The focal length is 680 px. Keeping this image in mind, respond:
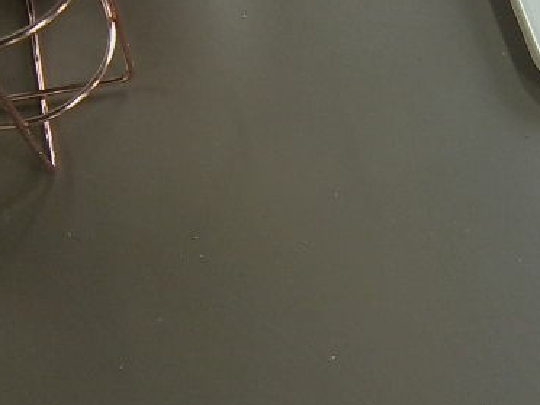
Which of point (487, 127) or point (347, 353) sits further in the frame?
point (487, 127)

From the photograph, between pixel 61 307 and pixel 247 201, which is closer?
pixel 61 307

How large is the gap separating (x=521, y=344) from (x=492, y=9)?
194 millimetres

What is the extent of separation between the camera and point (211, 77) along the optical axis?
0.360m

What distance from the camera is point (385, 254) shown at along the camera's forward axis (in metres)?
0.337

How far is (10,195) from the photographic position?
333 mm

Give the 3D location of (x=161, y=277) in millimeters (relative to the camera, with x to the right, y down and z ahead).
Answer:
(-51, 36, 326)

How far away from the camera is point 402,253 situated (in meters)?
0.338

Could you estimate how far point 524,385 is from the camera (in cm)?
32.1

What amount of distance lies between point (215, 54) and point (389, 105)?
0.323 feet

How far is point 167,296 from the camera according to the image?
32.3 cm

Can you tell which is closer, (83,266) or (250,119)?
(83,266)

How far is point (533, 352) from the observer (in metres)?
0.326

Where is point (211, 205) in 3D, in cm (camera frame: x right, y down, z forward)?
(-2.9, 0.1, 33.8)

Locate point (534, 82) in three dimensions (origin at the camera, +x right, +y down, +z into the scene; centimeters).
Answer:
(15.1, -6.9, 37.5)

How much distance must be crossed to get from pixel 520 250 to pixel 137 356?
0.196 metres

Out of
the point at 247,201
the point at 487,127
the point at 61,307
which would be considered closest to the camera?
the point at 61,307

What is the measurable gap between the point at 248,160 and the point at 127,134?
0.063 m

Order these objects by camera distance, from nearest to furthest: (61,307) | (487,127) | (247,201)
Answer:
(61,307), (247,201), (487,127)

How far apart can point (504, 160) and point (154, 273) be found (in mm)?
192

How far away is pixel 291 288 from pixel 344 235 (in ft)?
0.125

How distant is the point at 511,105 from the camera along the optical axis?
1.209ft

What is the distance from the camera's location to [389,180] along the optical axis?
349 millimetres
